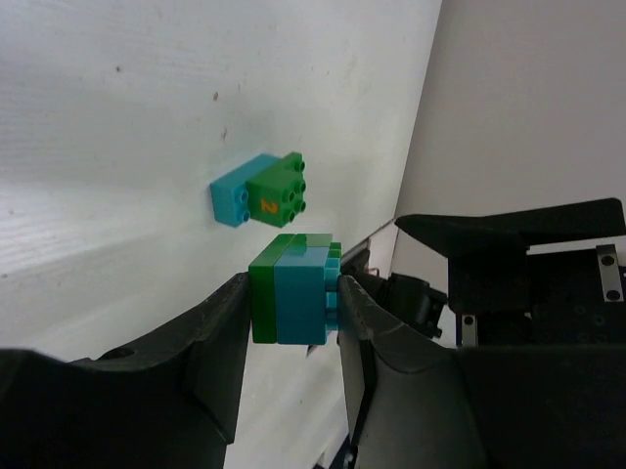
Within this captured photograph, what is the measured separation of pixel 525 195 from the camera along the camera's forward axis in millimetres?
712

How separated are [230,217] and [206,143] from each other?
54mm

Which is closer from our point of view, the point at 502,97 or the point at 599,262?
the point at 599,262

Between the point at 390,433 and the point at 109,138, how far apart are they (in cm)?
18.9

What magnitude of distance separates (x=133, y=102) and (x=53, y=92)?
0.131 feet

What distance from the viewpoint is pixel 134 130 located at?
0.201 metres

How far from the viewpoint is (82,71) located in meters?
0.169

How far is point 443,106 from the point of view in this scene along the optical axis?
739mm

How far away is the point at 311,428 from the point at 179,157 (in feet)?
1.965

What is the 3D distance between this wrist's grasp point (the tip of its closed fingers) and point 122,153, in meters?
0.123

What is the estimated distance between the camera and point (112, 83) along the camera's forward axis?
18.3 centimetres

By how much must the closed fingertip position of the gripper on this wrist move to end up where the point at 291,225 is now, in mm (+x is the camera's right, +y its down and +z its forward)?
(-18, -31, 246)

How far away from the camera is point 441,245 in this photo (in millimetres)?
248

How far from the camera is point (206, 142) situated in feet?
0.822

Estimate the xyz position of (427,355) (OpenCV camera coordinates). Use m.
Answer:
(0.021, 0.022, 0.072)

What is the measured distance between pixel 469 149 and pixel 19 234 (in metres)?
0.736

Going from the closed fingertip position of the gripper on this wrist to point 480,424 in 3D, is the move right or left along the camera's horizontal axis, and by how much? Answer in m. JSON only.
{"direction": "right", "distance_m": 0.021}

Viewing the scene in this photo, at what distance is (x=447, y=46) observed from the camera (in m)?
0.710

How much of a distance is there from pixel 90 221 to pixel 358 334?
166 millimetres

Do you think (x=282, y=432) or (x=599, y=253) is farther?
(x=282, y=432)

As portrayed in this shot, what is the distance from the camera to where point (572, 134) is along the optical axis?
0.655 metres

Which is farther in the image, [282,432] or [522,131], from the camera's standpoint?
[522,131]

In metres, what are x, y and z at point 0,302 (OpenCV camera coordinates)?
(-0.138, 0.027, 0.166)

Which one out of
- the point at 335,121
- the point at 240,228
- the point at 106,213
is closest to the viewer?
the point at 106,213

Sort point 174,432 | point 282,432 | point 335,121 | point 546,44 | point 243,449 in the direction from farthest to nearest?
point 546,44 → point 282,432 → point 243,449 → point 335,121 → point 174,432

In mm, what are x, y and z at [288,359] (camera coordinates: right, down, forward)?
(-35, 152, 487)

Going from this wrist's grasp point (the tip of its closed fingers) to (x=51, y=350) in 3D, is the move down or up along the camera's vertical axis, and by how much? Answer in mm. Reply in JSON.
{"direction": "down", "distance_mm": 40}
